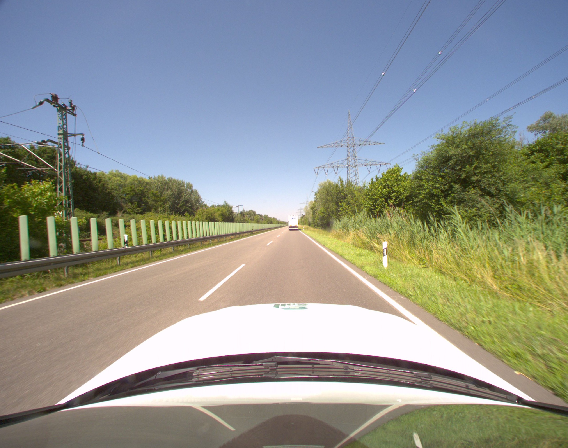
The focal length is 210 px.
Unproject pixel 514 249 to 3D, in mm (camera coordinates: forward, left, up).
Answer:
(4587, -4892, -571)

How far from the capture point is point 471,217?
833 centimetres

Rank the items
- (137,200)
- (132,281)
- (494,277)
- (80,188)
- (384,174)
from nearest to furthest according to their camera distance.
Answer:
1. (494,277)
2. (132,281)
3. (384,174)
4. (80,188)
5. (137,200)

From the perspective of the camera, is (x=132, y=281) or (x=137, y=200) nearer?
(x=132, y=281)

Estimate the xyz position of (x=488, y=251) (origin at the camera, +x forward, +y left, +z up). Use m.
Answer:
(5.62, -5.30, -0.74)

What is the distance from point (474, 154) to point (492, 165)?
2.52ft

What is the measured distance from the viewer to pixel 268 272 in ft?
22.2

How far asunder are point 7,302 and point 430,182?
14253 mm

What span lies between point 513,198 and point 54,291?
1484cm

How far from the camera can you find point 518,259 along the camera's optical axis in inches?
177

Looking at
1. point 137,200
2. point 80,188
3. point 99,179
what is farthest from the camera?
point 137,200

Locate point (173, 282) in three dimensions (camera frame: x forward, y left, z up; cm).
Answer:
(593, 318, -164)

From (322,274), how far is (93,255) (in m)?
7.82

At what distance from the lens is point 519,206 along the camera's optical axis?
8.03 meters

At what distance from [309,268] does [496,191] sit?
28.1 ft

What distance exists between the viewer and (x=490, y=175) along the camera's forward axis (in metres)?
8.42

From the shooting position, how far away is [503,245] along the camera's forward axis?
5.18m

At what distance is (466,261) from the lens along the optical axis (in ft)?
19.8

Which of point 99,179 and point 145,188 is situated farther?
point 145,188

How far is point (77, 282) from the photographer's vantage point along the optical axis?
6.32 metres

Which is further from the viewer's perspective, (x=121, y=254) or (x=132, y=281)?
(x=121, y=254)

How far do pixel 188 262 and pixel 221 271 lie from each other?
312 cm

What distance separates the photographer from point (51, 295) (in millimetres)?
4957
